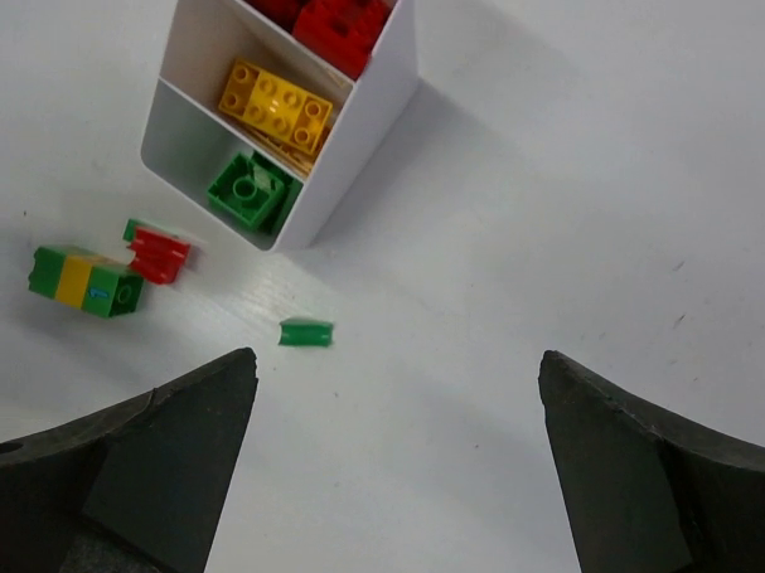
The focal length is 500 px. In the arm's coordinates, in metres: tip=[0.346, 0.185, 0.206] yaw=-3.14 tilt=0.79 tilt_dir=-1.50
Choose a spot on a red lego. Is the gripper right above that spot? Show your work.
Red lego: at (160, 255)
Where the gripper would land: (428, 302)
Error right in the picture ≈ -0.179 m
Error up in the picture ≈ 0.032 m
Picture right, in the arm's axes = (cos(yaw), sin(yaw)) = (cos(-3.14), sin(-3.14)) = (-1.000, -0.002)
Picture up, in the arm's axes = (-sin(yaw), cos(yaw)) = (0.002, -1.000)
Move = error right × picture right + error up × picture up = -0.179 × (-1.000, -0.002) + 0.032 × (0.002, -1.000) = (0.179, -0.032) m
Goal = tip + move = (0.346, 0.185) + (0.179, -0.032) = (0.525, 0.153) m
Distance to move = √(0.179² + (-0.032)²) = 0.182 m
Lined up (within 0.02 m)? 0.182 ≥ 0.02, so no
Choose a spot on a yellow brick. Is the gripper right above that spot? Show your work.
Yellow brick: at (77, 270)
Where the gripper would land: (428, 302)
Error right in the picture ≈ -0.230 m
Error up in the picture ≈ 0.022 m
Picture right, in the arm's axes = (cos(yaw), sin(yaw)) = (cos(-3.14), sin(-3.14)) = (-1.000, -0.002)
Picture up, in the arm's axes = (-sin(yaw), cos(yaw)) = (0.002, -1.000)
Move = error right × picture right + error up × picture up = -0.230 × (-1.000, -0.002) + 0.022 × (0.002, -1.000) = (0.230, -0.022) m
Goal = tip + move = (0.346, 0.185) + (0.230, -0.022) = (0.576, 0.163) m
Distance to move = √(0.230² + (-0.022)²) = 0.231 m
Lined up (within 0.02 m)? 0.231 ≥ 0.02, so no
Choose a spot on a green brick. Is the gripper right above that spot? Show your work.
Green brick: at (116, 286)
Where the gripper would land: (428, 302)
Error right in the picture ≈ -0.204 m
Error up in the picture ≈ 0.011 m
Picture right, in the arm's axes = (cos(yaw), sin(yaw)) = (cos(-3.14), sin(-3.14)) = (-1.000, -0.002)
Picture up, in the arm's axes = (-sin(yaw), cos(yaw)) = (0.002, -1.000)
Move = error right × picture right + error up × picture up = -0.204 × (-1.000, -0.002) + 0.011 × (0.002, -1.000) = (0.204, -0.011) m
Goal = tip + move = (0.346, 0.185) + (0.204, -0.011) = (0.550, 0.174) m
Distance to move = √(0.204² + (-0.011)²) = 0.204 m
Lined up (within 0.02 m)? 0.204 ≥ 0.02, so no
